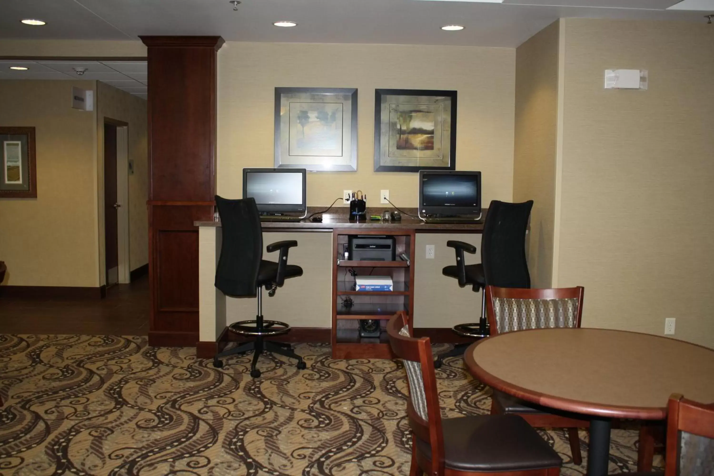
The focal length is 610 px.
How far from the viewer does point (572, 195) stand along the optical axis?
13.9ft

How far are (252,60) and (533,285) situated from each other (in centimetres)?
287

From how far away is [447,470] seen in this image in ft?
6.37

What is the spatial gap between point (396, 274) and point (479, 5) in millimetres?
2170

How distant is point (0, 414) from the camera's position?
11.3ft

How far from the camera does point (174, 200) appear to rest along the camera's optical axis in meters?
4.93

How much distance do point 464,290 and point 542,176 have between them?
124 cm

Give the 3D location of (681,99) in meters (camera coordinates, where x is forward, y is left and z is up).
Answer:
(4.24, -2.25, 0.96)

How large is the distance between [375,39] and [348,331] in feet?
7.69

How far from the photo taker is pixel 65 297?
695cm

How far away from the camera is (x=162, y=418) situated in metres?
3.43

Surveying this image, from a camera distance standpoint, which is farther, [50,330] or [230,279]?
[50,330]

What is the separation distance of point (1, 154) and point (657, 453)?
23.2 ft

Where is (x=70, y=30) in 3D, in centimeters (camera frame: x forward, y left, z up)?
(475, 222, 161)

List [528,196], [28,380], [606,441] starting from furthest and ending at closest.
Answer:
[528,196]
[28,380]
[606,441]

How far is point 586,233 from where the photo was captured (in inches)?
168

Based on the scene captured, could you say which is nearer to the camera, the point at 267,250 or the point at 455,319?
the point at 267,250

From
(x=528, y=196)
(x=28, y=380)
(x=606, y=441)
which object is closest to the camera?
(x=606, y=441)

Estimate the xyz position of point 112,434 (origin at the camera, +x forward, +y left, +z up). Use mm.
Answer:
(3209, 1279, -1031)

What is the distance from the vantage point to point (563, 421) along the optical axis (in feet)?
8.05

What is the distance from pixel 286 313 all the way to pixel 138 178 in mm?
4159

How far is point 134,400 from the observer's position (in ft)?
12.1

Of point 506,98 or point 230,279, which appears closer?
point 230,279
